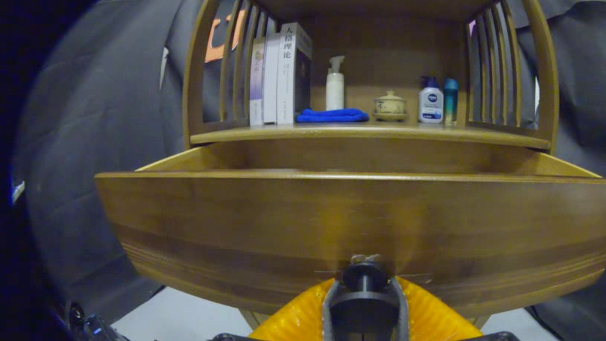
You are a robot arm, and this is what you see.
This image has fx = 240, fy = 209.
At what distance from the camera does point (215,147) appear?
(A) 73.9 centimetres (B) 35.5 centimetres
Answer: (B) 35.5 centimetres
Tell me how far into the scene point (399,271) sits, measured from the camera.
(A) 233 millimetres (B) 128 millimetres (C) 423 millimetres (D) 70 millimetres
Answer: (B) 128 millimetres
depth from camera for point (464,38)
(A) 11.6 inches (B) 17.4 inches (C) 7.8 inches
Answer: (B) 17.4 inches
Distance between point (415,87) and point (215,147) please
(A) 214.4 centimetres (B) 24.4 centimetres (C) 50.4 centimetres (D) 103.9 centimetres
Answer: (C) 50.4 centimetres
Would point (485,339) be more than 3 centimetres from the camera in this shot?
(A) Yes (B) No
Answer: (A) Yes
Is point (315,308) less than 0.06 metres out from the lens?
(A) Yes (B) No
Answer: (B) No
